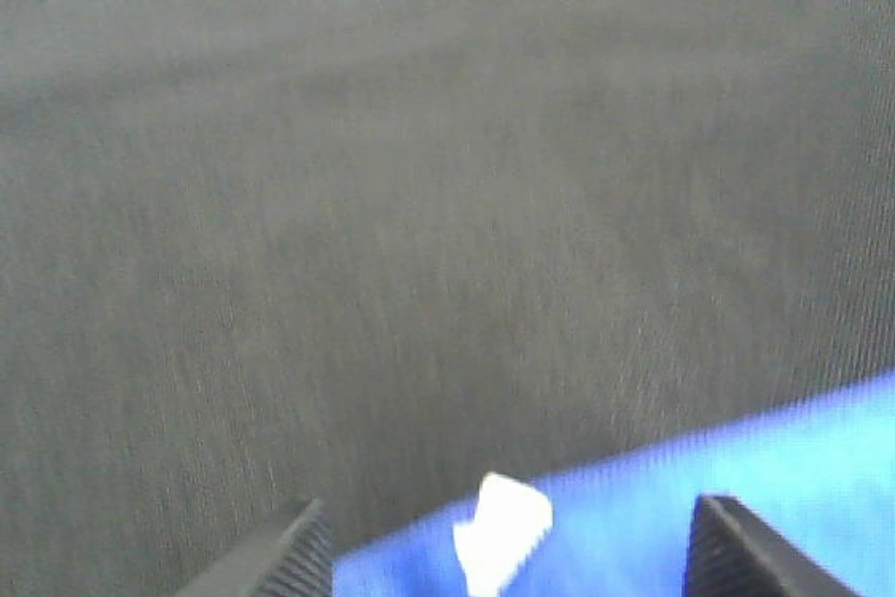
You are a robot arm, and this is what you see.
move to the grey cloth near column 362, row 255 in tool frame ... 4.9 cm left, 0.4 cm up, 17.1 cm forward.
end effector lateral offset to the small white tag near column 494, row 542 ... 0.2 cm left.
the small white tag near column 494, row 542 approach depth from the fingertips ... 7.0 cm.
